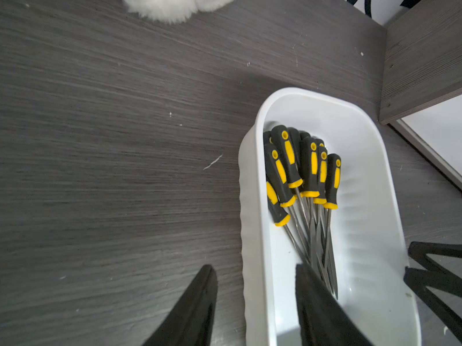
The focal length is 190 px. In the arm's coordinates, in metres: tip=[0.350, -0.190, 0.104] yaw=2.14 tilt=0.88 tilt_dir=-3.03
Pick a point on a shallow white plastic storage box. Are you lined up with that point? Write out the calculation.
Shallow white plastic storage box: pixel (375, 297)
Where the gripper would land if lowered straight down: (206, 256)
Gap right in the image ≈ 0.169 m
Gap up in the image ≈ -0.043 m
Image right, in the arm's axes = (cos(yaw), sin(yaw)) = (cos(2.14), sin(2.14)) = (-0.539, 0.842)
Image up, in the arm's axes = (-sin(yaw), cos(yaw)) = (-0.842, -0.539)
Move = gap right × image right + gap up × image up = 0.169 × (-0.539, 0.842) + (-0.043) × (-0.842, -0.539) = (-0.055, 0.165) m
Target = tip + move = (0.350, -0.190) + (-0.055, 0.165) = (0.295, -0.025) m
Length of the move = √((-0.055)² + 0.165²) = 0.174 m
Lined up (within 0.02 m)? 0.174 ≥ 0.02, so no
